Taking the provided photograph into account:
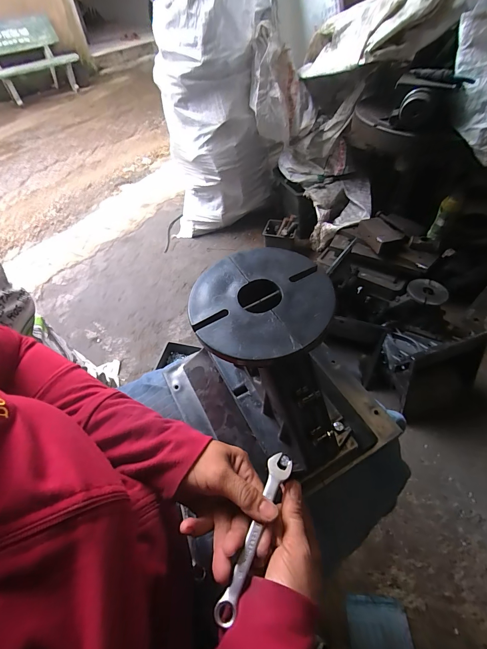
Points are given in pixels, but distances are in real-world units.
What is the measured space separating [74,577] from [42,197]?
268.9 centimetres

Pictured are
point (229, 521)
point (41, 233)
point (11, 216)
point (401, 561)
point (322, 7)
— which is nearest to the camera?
point (229, 521)

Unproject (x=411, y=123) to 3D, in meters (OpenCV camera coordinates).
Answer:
(0.406, -0.486, 0.749)

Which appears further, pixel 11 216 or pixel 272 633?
pixel 11 216

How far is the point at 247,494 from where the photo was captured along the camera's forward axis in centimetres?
27.8

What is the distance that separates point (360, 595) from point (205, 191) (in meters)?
1.434

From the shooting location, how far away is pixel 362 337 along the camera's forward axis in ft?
2.948

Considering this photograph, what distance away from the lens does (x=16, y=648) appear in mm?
139

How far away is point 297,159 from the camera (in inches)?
49.26

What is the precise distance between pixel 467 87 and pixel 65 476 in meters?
1.024

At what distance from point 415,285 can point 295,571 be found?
991 mm

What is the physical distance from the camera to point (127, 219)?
5.562 ft

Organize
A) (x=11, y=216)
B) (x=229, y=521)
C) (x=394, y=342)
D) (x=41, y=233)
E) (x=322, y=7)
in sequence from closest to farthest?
(x=229, y=521) < (x=394, y=342) < (x=322, y=7) < (x=41, y=233) < (x=11, y=216)

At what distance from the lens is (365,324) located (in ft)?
2.749

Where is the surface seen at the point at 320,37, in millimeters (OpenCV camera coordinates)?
(254, -944, 1017)

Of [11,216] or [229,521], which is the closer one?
[229,521]

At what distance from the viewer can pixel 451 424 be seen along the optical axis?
33.80 inches

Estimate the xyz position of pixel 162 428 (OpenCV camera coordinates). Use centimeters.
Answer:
(-8.1, 10.4, 31.0)

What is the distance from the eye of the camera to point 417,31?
763mm

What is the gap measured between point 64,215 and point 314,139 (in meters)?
1.631

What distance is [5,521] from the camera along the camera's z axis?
17.3 centimetres

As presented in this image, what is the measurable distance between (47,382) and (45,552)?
7.78 inches
